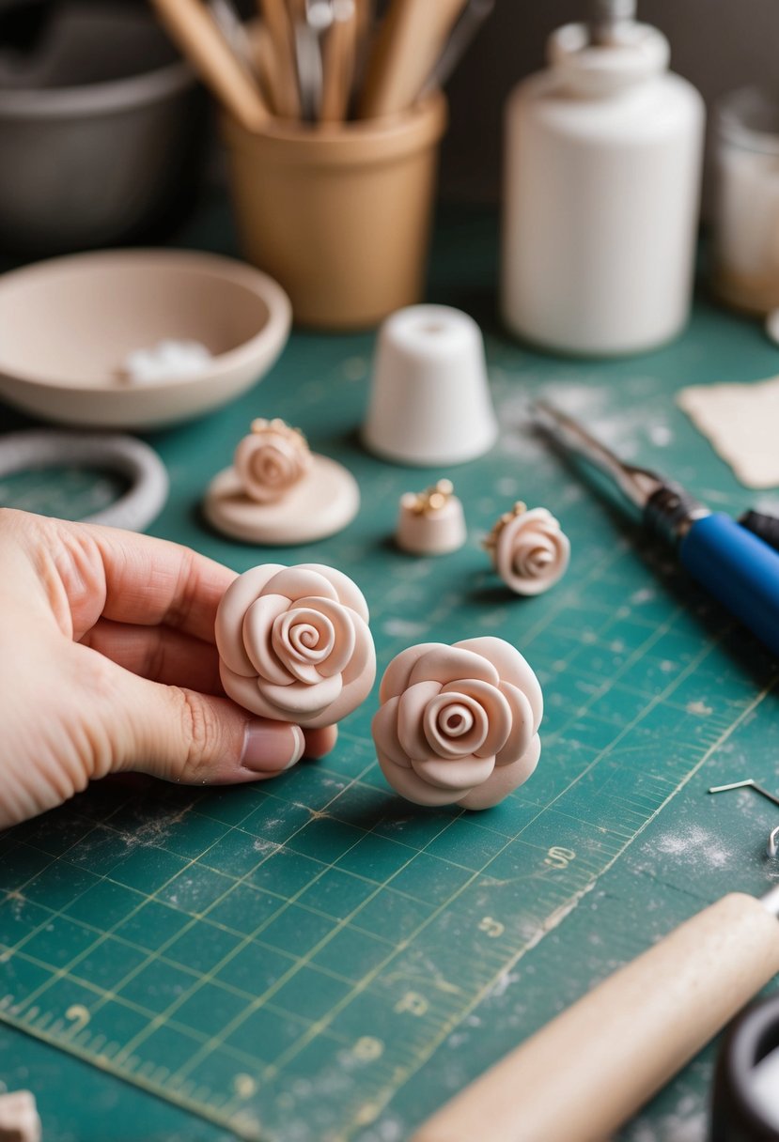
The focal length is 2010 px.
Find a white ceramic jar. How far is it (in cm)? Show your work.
Location: (602, 195)
Edge pixels: (591, 353), (627, 22)
Apparent span = √((627 − 591)² + (353 − 22)²) = 333 px
True span ≈ 11.0 cm
Depth = focal length × true span / apparent span = 2010 × 11.0 / 333 = 66.4 cm
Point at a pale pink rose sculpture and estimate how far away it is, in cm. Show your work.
Location: (459, 722)
Edge pixels: (400, 793), (517, 651)
Apparent span = √((517 − 400)² + (793 − 651)²) = 184 px
True span ≈ 4.3 cm
Depth = focal length × true span / apparent span = 2010 × 4.3 / 184 = 47.0 cm
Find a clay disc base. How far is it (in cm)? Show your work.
Location: (289, 512)
Edge pixels: (206, 516), (359, 498)
Apparent span = √((359 − 206)² + (516 − 498)²) = 154 px
True span ≈ 4.6 cm
Depth = focal length × true span / apparent span = 2010 × 4.6 / 154 = 60.0 cm
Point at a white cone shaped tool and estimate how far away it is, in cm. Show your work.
Location: (429, 390)
Edge pixels: (429, 305), (429, 466)
Apparent span = 466 − 305 = 161 px
True span ≈ 5.0 cm
Depth = focal length × true span / apparent span = 2010 × 5.0 / 161 = 62.4 cm
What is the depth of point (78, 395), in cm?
60.8
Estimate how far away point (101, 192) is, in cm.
71.2
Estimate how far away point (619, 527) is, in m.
0.60
